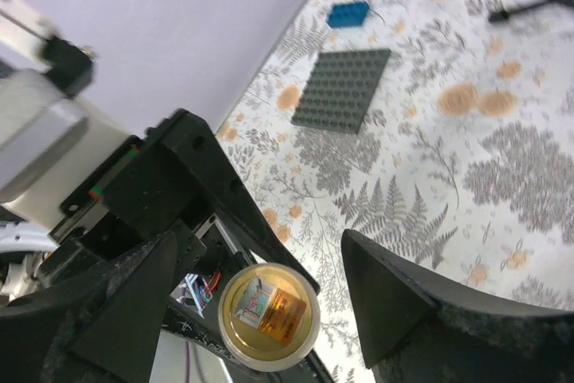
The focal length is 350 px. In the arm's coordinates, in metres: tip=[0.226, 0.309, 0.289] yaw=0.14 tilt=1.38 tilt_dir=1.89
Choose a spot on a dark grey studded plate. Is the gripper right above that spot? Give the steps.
Dark grey studded plate: pixel (340, 89)
Spot straight below the gripper: (458, 303)
Offset right in the picture ≈ -0.087 m
Offset up in the picture ≈ 0.313 m
Picture right, in the arm's axes = (cos(yaw), sin(yaw)) = (cos(0.14), sin(0.14)) = (0.990, 0.140)
Picture up, in the arm's axes = (-sin(yaw), cos(yaw)) = (-0.140, 0.990)
Move = offset right × picture right + offset up × picture up = -0.087 × (0.990, 0.140) + 0.313 × (-0.140, 0.990) = (-0.130, 0.298) m
Target = tip + move = (0.226, 0.309) + (-0.130, 0.298) = (0.096, 0.607) m
Distance to move = √((-0.130)² + 0.298²) = 0.325 m
Lined up (within 0.02 m)? 0.325 ≥ 0.02, so no
